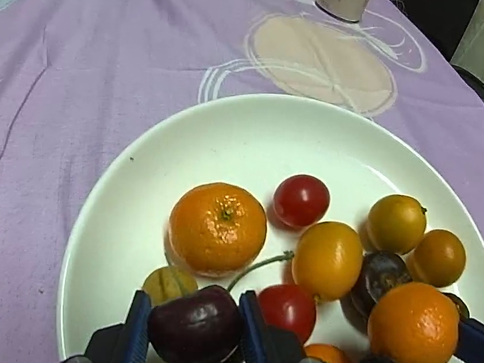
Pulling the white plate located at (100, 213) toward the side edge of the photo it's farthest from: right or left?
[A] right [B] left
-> [A]
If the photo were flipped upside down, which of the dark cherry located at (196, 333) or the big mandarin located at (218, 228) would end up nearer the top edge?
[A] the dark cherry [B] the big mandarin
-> [A]
